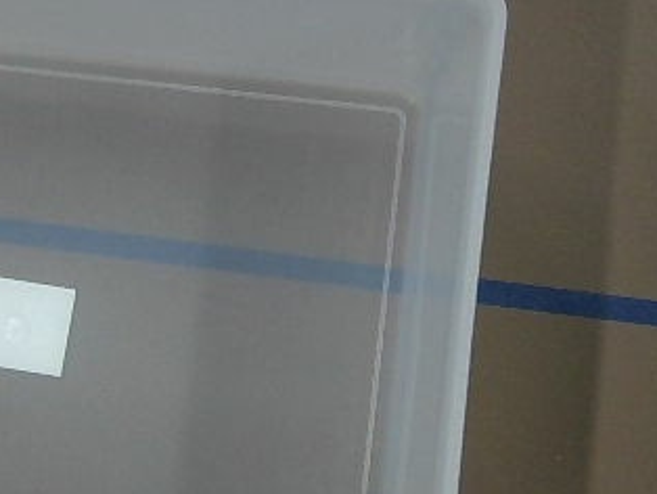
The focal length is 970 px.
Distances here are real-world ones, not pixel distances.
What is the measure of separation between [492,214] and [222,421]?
134 mm

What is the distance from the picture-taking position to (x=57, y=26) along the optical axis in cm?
36.2

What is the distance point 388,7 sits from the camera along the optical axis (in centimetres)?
31.5

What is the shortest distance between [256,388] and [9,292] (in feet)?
0.342

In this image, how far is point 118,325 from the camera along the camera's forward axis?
377 millimetres

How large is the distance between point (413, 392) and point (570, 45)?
0.521 feet

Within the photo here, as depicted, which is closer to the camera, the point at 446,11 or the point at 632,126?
the point at 446,11

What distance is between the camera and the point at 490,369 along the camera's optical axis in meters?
0.383

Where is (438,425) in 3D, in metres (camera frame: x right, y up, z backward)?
(0.033, -0.054, -0.295)

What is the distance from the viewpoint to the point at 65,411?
37.1 centimetres

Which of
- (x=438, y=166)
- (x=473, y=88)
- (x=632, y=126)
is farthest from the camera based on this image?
(x=632, y=126)

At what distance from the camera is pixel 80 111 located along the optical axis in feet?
1.265

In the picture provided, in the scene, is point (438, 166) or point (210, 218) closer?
point (438, 166)

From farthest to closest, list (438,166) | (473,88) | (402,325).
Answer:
(402,325) → (438,166) → (473,88)

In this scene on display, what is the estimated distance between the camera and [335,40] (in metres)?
0.348

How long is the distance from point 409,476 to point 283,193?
0.406 ft

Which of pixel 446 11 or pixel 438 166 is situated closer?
pixel 446 11

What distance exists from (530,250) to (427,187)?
0.057m

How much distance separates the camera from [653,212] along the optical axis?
1.292 ft

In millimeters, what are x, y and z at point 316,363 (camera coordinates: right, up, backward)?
(-5, -45, -379)

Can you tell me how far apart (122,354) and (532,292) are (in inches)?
6.40

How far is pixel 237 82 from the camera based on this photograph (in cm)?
39.0

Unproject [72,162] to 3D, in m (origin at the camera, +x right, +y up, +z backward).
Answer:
(-0.102, 0.034, -0.383)
